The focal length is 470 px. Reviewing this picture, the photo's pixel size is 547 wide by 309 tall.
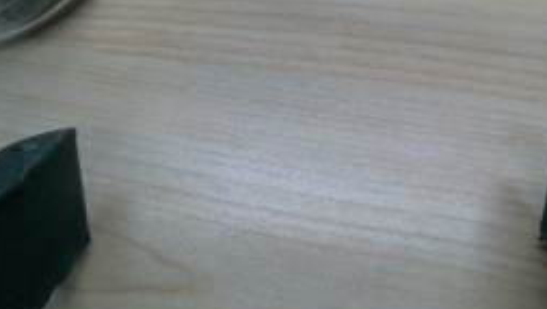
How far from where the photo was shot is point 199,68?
11.6cm

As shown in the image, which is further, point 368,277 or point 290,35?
point 290,35

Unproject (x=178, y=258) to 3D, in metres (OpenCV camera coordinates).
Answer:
(-0.020, 0.021, 0.099)

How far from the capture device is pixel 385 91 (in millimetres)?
112

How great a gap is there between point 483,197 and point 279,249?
45 millimetres

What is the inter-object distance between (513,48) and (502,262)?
0.05 meters

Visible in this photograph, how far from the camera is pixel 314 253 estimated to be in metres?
0.10

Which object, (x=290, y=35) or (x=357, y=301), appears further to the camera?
(x=290, y=35)

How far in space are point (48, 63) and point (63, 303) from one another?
59 millimetres

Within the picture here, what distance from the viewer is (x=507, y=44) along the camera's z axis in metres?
0.12

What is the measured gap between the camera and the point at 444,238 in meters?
0.10

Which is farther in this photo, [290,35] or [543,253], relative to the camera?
[290,35]

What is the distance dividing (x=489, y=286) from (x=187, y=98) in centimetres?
7.7

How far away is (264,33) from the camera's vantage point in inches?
4.69

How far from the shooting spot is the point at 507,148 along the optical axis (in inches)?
4.20

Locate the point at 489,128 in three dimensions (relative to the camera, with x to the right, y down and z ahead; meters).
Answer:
(0.050, -0.006, 0.108)

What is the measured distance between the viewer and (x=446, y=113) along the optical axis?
11.0 centimetres

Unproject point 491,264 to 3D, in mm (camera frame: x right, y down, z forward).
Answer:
(45, 22, 97)

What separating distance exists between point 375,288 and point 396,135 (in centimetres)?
3.4

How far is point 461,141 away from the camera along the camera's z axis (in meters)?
0.11

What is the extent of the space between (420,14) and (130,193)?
85 mm
